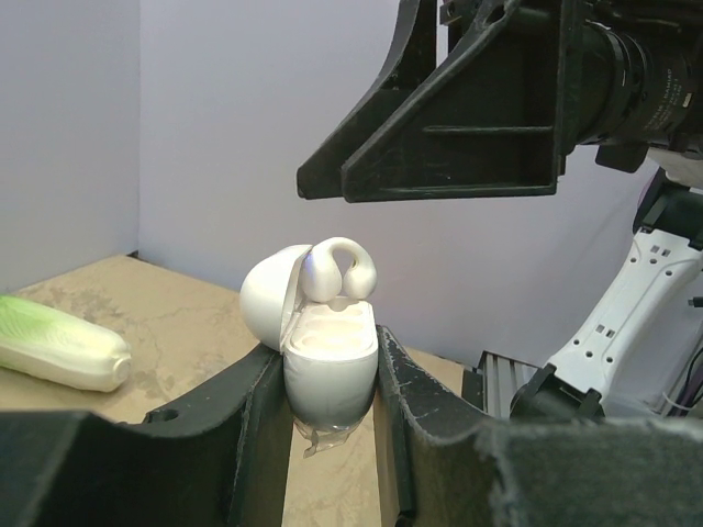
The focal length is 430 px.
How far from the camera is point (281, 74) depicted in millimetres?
711

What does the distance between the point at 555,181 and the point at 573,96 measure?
0.039 m

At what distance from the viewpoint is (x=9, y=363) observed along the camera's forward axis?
48.2cm

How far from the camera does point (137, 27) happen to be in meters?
0.744

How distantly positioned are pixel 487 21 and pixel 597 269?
62.4 centimetres

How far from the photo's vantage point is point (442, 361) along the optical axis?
725mm

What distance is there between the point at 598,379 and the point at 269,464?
42.7cm

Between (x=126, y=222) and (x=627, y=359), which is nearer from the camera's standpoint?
(x=627, y=359)

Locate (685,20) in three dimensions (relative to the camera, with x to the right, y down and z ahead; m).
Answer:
(0.159, -0.120, 0.206)

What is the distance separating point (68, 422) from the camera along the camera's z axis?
0.033m

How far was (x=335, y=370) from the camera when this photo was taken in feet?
0.326

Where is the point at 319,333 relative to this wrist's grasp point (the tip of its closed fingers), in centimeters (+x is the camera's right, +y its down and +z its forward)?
(-0.2, -0.7, -3.6)

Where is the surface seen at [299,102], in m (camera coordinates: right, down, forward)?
(-0.099, -0.276, 0.717)

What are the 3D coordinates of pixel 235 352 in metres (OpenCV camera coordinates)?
(-0.181, 0.127, 0.630)

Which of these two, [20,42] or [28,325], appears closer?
[28,325]

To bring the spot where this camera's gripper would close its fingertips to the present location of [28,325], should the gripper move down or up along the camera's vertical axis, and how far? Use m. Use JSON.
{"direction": "down", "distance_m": 0.042}

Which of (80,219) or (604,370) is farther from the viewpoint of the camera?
(80,219)

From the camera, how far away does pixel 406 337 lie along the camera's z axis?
0.773 metres

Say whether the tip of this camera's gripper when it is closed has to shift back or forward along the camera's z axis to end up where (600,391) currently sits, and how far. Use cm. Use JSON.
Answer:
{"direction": "forward", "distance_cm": 26.7}

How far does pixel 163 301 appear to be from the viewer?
72.3cm

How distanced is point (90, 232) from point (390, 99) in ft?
2.510

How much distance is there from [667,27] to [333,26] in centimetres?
55.7

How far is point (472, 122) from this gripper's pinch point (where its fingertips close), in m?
0.092

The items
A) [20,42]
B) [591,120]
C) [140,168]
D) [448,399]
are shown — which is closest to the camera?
[448,399]

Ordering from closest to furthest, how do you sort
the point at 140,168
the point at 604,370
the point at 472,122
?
the point at 472,122 → the point at 604,370 → the point at 140,168

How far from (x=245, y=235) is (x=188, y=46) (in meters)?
0.345

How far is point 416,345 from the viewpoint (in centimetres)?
79.7
